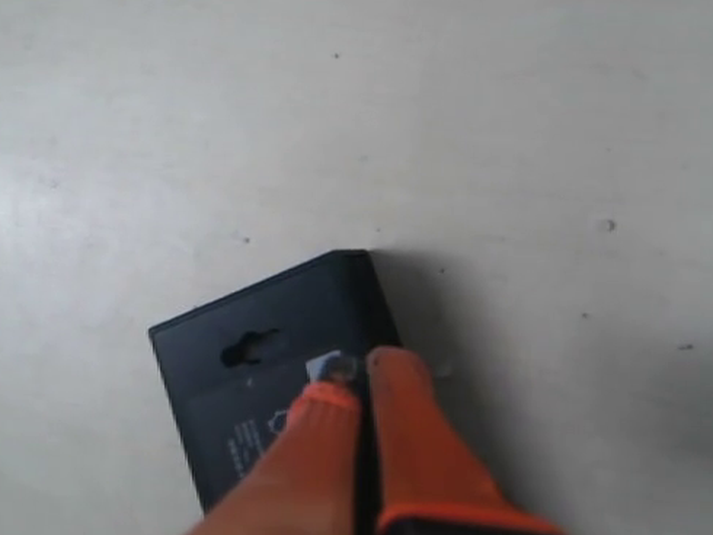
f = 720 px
Is the gap between the fingertips and the box near (259, 362) smaller than 9.3 cm? (Y/N)
Answer:
Y.
